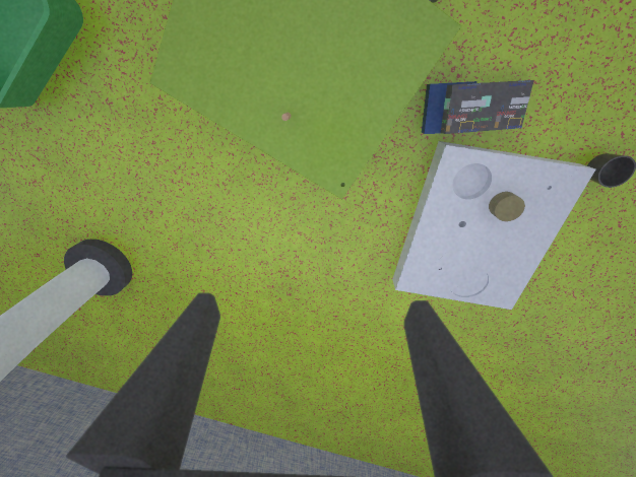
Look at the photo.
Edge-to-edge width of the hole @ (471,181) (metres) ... 0.040
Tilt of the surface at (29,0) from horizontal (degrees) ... 0
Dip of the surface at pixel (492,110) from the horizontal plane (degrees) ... 14
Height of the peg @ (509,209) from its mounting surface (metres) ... 0.015
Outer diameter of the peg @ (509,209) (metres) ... 0.029
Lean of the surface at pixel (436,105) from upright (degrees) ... 90
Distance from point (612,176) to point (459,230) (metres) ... 0.166
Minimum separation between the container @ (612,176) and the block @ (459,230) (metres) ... 0.008
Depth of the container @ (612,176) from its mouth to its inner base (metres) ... 0.015
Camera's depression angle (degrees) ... 62
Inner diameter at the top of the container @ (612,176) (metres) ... 0.030
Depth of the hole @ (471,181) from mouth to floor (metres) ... 0.010
